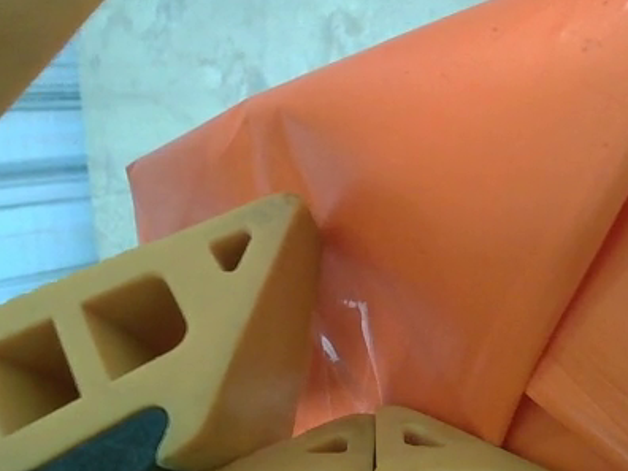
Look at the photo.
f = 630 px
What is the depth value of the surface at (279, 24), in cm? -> 35.0
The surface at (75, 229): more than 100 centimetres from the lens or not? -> no
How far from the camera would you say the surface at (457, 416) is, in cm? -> 8.1
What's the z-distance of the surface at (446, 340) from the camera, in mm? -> 78
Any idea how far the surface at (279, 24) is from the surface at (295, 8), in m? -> 0.017
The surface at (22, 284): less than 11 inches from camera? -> no
